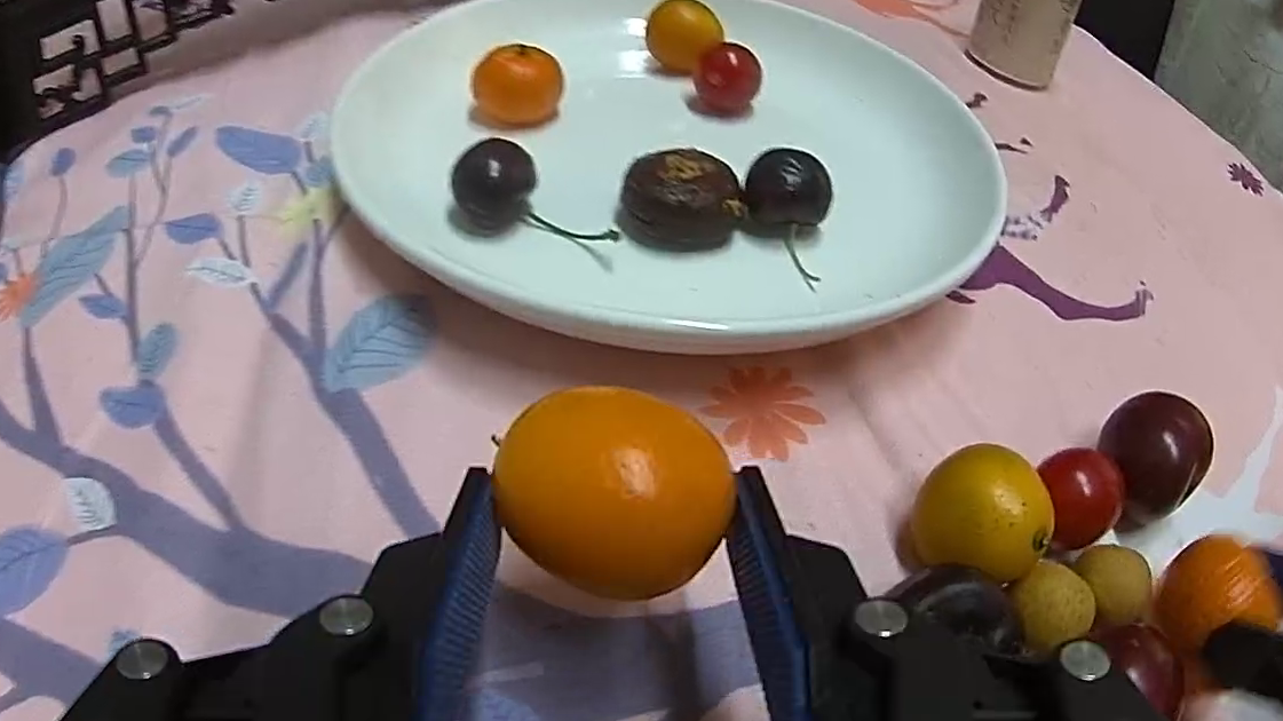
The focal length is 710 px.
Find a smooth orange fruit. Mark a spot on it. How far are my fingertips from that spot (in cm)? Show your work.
Where the fingertips would meet: at (608, 488), depth ≈ 13.1 cm
Smooth orange fruit: at (614, 521), depth ≈ 10.3 cm
Forward = object depth − fingertip depth = 10.3 − 13.1 = -2.8 cm
Right of the fingertips ≈ 0.1 cm
Down from the fingertips ≈ -0.2 cm
Distance = √(forward² + right² + down²) = √((-2.8)² + 0.1² + (-0.2)²) = 2.8 cm
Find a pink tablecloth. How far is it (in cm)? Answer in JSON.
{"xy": [39, 493], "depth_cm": 15.2}
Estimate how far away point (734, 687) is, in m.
0.14
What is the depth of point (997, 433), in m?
0.19
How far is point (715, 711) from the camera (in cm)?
13.4
